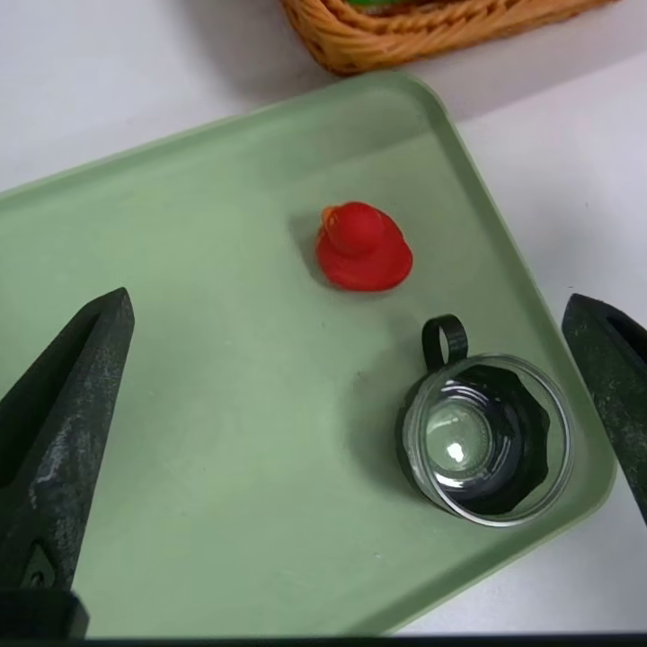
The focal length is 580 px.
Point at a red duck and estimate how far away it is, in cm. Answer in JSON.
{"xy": [365, 246], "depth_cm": 27.9}
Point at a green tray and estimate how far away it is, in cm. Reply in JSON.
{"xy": [217, 576], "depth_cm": 27.2}
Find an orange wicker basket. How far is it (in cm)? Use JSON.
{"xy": [414, 35], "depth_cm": 25.5}
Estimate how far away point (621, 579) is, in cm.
30.3
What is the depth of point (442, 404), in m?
0.304
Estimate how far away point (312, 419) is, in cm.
29.4
